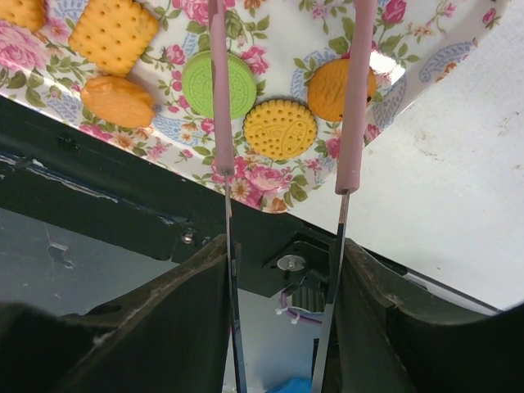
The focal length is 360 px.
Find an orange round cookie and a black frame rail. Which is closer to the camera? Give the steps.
Orange round cookie: at (281, 128), depth ≈ 23.6 cm
Black frame rail: at (110, 205), depth ≈ 30.7 cm
Compare the depths: 23.6 < 30.7
Closer: orange round cookie
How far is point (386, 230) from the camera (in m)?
0.337
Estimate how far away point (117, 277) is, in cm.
40.1
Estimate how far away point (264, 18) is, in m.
0.189
